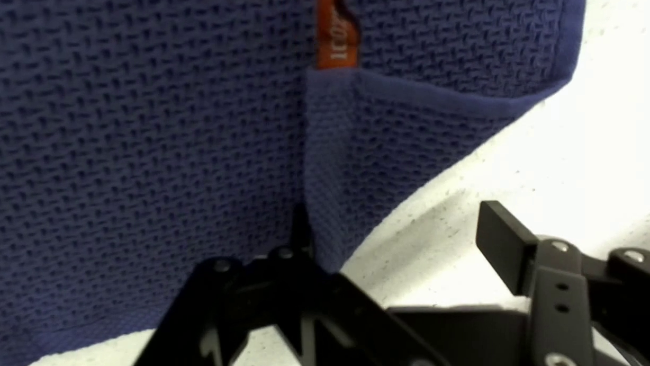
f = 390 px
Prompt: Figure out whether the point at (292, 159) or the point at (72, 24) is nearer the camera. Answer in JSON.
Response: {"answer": "point at (72, 24)"}

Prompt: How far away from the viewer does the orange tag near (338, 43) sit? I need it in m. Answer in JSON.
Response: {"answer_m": 0.116}

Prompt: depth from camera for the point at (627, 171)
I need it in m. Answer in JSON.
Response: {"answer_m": 0.197}

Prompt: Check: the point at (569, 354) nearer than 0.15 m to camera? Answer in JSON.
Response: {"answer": true}

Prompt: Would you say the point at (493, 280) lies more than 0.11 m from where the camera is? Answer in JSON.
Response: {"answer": true}

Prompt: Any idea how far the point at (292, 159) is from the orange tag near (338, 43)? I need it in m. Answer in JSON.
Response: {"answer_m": 0.042}

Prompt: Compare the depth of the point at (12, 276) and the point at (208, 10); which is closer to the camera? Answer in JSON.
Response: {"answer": "point at (208, 10)"}

